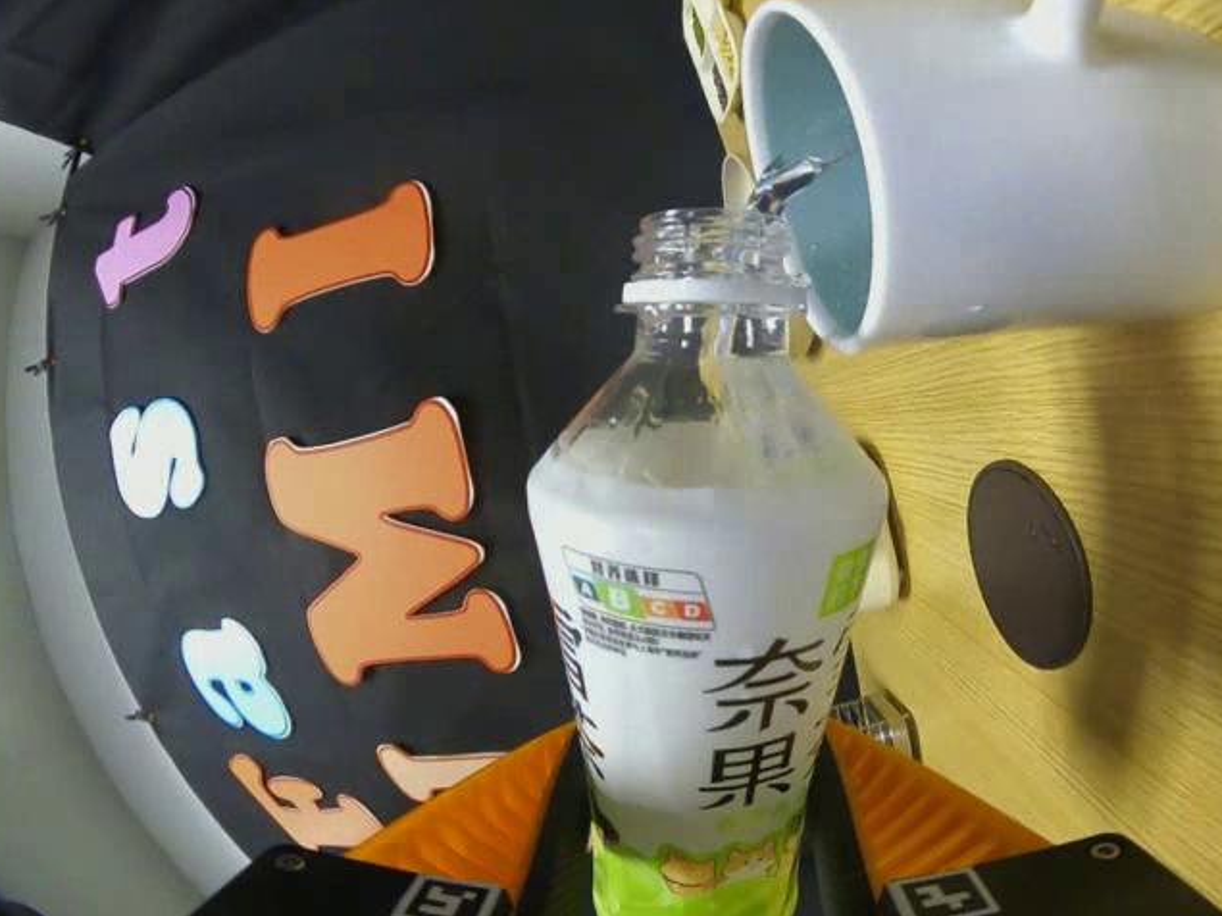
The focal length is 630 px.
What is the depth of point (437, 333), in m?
0.599
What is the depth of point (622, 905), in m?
0.117
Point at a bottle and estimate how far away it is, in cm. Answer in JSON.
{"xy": [705, 483], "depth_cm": 8.1}
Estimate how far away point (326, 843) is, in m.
0.659
